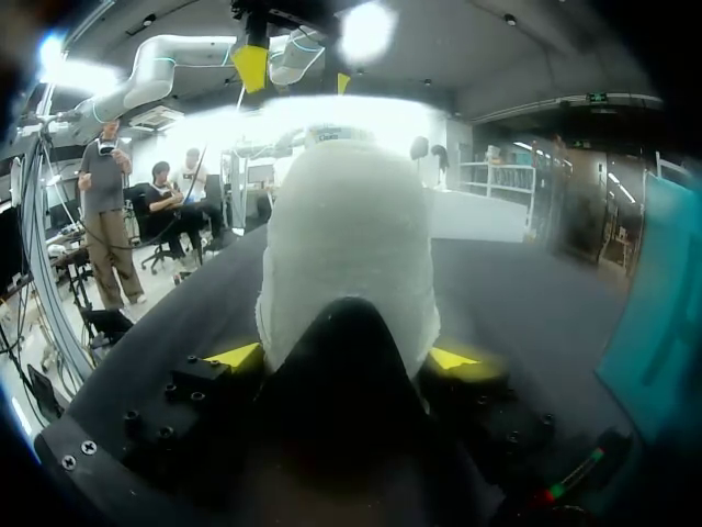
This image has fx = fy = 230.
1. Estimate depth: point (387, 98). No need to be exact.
370cm
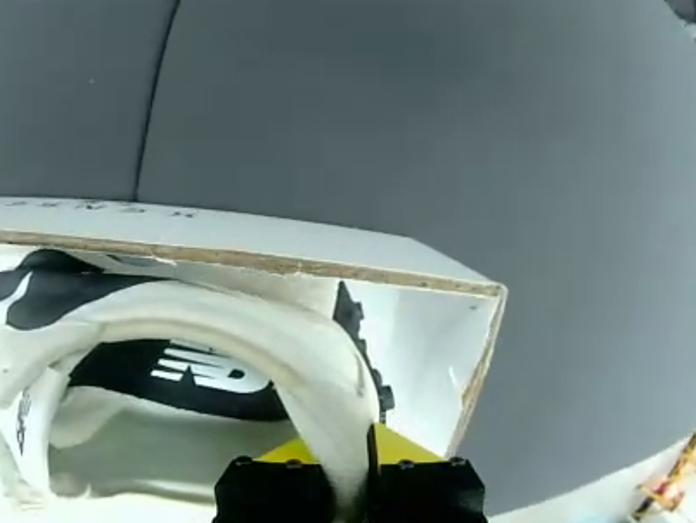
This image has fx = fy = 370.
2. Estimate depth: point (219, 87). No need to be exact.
19cm
